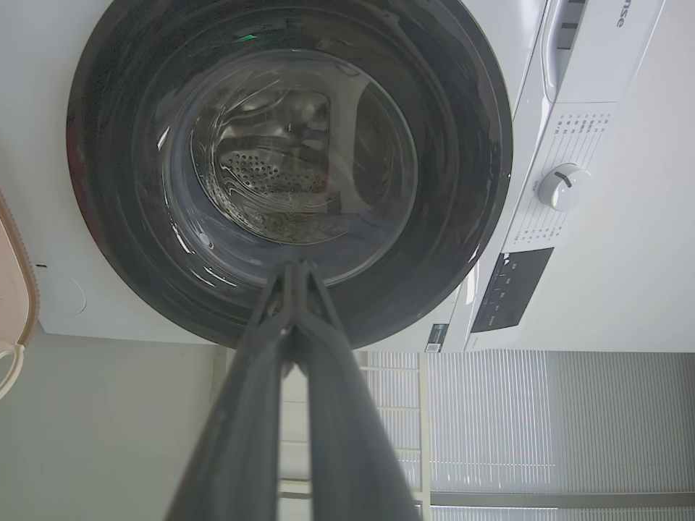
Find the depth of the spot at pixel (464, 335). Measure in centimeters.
Approx. 62.1 cm

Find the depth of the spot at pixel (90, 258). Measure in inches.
Approx. 19.2 in

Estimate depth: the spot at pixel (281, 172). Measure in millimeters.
Approx. 493 mm

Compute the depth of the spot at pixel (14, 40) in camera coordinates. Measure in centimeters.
Approx. 32.3 cm

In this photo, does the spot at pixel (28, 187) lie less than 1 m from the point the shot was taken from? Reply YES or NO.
YES

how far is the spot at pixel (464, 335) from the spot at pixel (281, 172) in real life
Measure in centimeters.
Approx. 39.8 cm

